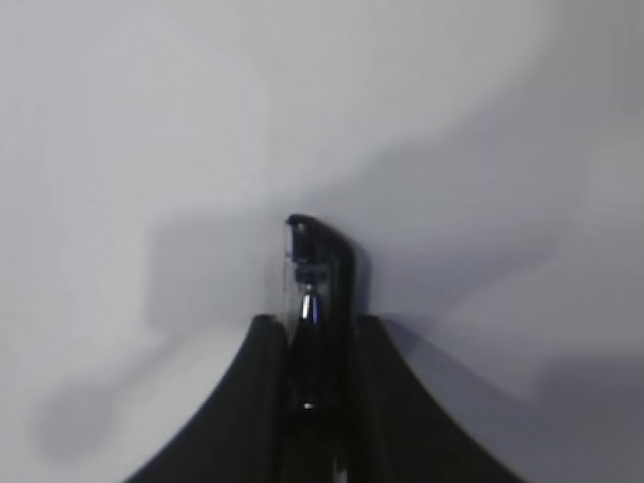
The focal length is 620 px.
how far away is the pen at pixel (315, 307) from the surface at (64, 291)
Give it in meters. 0.051
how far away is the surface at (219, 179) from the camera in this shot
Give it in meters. 0.114
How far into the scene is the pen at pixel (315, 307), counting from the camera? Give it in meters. 0.109
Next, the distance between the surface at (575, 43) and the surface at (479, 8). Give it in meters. 0.017
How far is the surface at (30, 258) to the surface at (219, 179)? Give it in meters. 0.042
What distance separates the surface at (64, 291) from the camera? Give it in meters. 0.123
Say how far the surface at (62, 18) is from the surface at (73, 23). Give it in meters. 0.002
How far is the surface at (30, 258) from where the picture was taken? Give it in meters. 0.123
